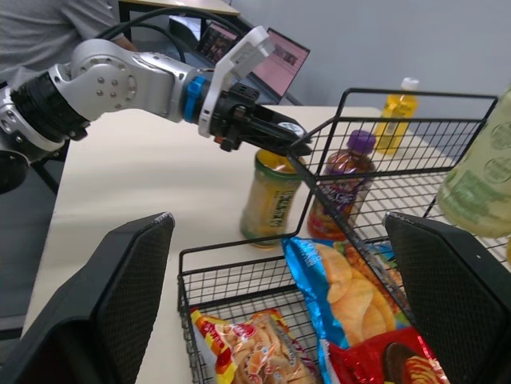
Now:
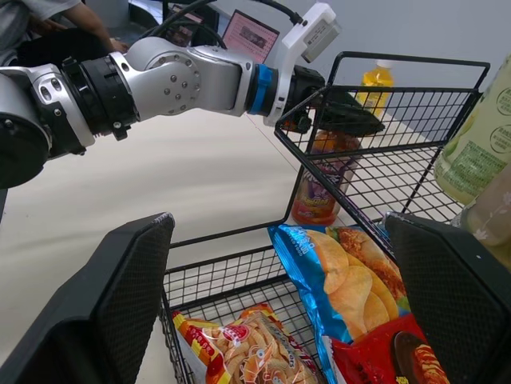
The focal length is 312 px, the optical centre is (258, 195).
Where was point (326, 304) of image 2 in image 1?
[328, 312]
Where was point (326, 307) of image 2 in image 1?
[329, 315]
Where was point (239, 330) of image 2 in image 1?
[247, 328]
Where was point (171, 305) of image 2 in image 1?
[190, 303]
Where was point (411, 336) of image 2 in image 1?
[404, 347]
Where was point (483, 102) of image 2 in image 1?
[480, 135]
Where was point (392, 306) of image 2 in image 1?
[390, 318]
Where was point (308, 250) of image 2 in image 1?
[315, 261]
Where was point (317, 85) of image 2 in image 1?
moved
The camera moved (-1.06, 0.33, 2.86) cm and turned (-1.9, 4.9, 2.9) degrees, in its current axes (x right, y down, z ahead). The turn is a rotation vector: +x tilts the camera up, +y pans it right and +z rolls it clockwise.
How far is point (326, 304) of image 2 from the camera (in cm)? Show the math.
Same point in image 1: (328, 312)
Lens distortion: small
Without the rotation = (328, 312) rotated by (1.9, -4.9, -2.9) degrees = (305, 296)
Parallax in x = 305 - 326 = -21 px
Pixels from centre = 305 - 258 = 47 px
Depth = (focal length * move right - pixels from centre * move ahead) / parallax = (312 * (-1.06) - 47 * 2.86) / (-21) = (-330.72 - 134.42) / (-21) = -465.14 / (-21) = 22.1 cm
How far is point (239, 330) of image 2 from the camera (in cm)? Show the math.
Same point in image 1: (247, 328)
Lens distortion: small
Without the rotation = (247, 328) rotated by (1.9, -4.9, -2.9) degrees = (227, 318)
Parallax in x = 227 - 239 = -12 px
Pixels from centre = 227 - 258 = -31 px
Depth = (focal length * move right - pixels from centre * move ahead) / parallax = (312 * (-1.06) - (-31) * 2.86) / (-12) = (-330.72 - (-88.66)) / (-12) = -242.06 / (-12) = 20.2 cm
